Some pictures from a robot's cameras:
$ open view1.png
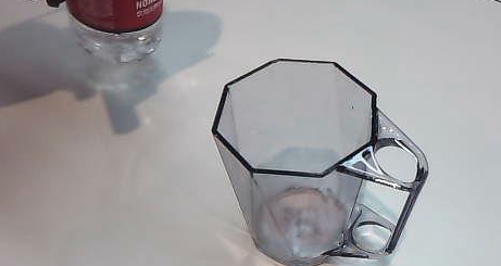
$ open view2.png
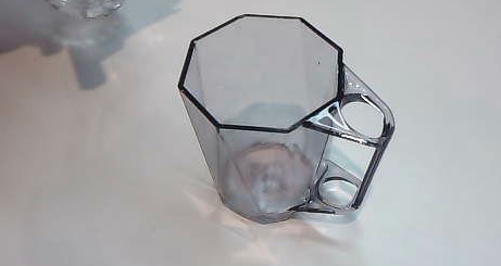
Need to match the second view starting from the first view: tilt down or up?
Down.
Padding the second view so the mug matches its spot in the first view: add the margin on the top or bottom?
Top.
